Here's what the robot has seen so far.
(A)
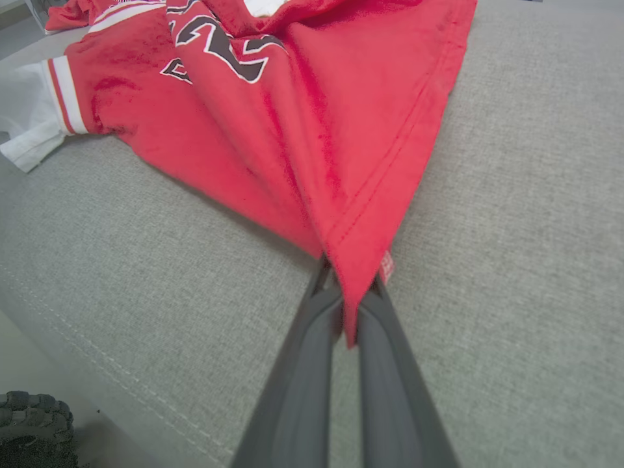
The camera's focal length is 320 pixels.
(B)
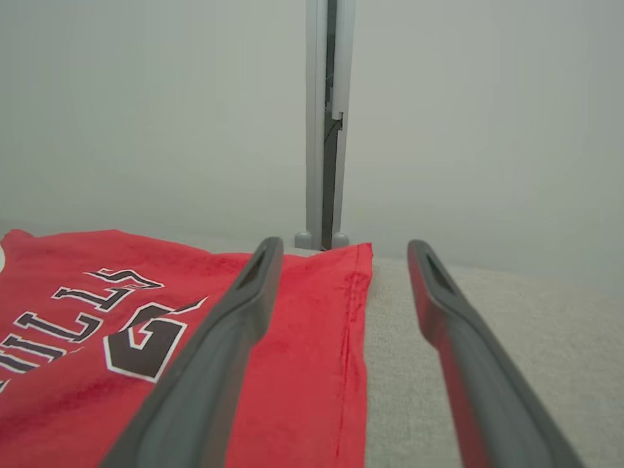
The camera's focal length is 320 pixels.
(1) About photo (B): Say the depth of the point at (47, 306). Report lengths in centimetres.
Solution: 28.3 centimetres
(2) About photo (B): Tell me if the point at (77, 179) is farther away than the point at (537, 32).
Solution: yes
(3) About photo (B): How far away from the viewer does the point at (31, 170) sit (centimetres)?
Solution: 82.6 centimetres
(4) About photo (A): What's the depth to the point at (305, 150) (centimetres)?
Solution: 16.1 centimetres
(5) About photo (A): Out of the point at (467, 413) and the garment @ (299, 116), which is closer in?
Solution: the point at (467, 413)
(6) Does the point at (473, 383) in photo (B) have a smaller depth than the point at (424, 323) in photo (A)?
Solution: yes
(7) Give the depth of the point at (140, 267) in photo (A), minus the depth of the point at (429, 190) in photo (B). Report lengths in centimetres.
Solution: -46.1 centimetres
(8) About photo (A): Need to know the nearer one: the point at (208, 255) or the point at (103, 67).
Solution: the point at (208, 255)
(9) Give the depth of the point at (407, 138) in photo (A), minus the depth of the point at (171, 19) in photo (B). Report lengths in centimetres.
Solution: -45.7 centimetres
